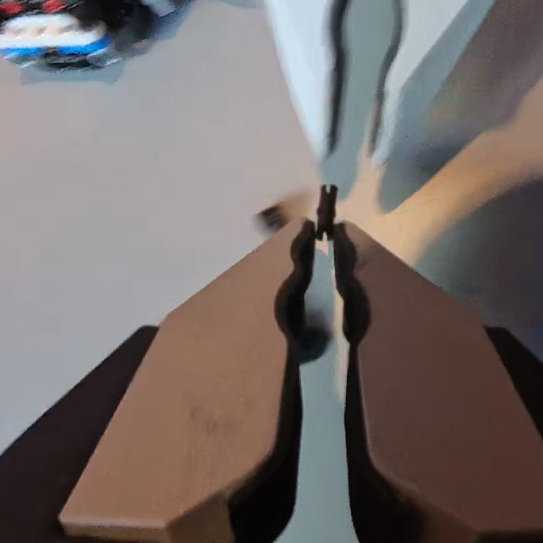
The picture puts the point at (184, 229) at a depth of 18.4 centimeters.
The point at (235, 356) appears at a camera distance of 9.0 centimeters.
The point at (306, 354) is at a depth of 16.6 centimeters.
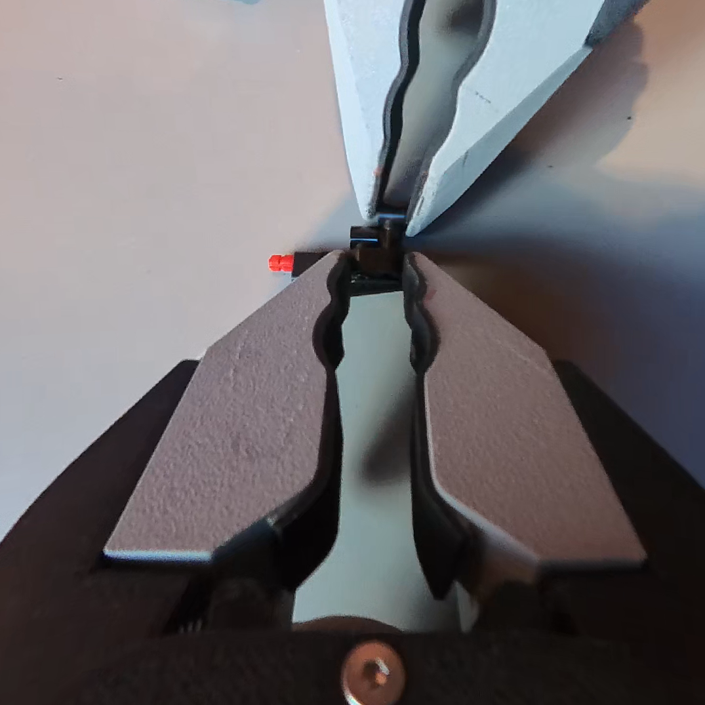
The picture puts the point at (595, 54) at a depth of 15.7 centimeters.
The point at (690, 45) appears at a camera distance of 15.3 centimeters.
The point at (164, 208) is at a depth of 16.7 centimeters.
